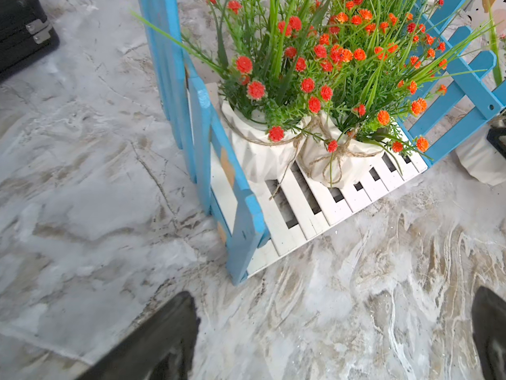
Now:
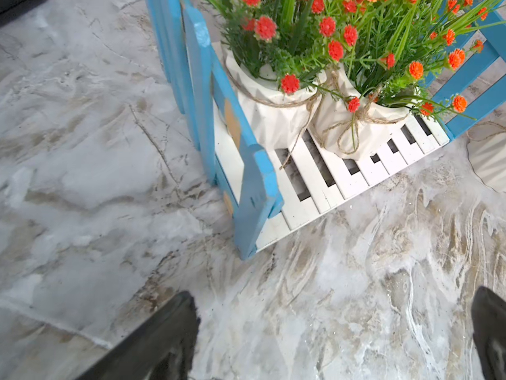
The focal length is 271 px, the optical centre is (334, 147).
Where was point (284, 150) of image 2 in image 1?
[274, 181]
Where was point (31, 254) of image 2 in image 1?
[38, 285]
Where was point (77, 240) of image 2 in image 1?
[80, 270]
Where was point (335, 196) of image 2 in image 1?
[321, 223]
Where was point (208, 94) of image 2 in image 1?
[207, 142]
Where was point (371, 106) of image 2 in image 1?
[351, 142]
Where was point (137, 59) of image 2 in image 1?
[139, 99]
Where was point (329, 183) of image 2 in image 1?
[315, 211]
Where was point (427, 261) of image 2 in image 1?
[408, 282]
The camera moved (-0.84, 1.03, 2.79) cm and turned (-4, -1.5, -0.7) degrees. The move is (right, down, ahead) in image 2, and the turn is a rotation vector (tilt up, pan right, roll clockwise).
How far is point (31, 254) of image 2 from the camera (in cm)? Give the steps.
Match in image 1: (38, 285)
Lens distortion: small, but non-square pixels can throw off triangulation
Estimated depth: about 19.1 cm
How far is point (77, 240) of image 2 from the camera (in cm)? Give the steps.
Match in image 1: (80, 270)
Lens distortion: small, but non-square pixels can throw off triangulation
Estimated depth: about 20.3 cm
